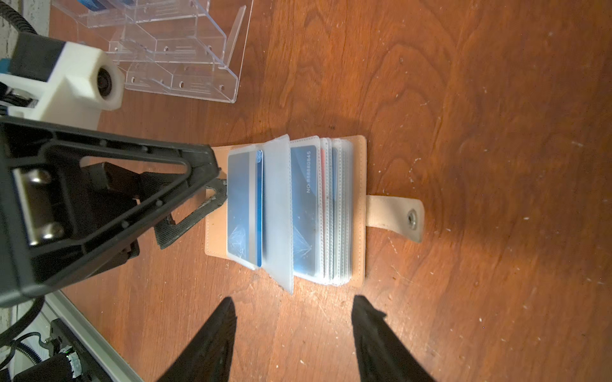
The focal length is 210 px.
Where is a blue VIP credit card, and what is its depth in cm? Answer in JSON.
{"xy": [304, 165], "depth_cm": 14.8}
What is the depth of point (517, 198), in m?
0.125
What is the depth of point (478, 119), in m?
0.131
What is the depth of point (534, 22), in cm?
11.9
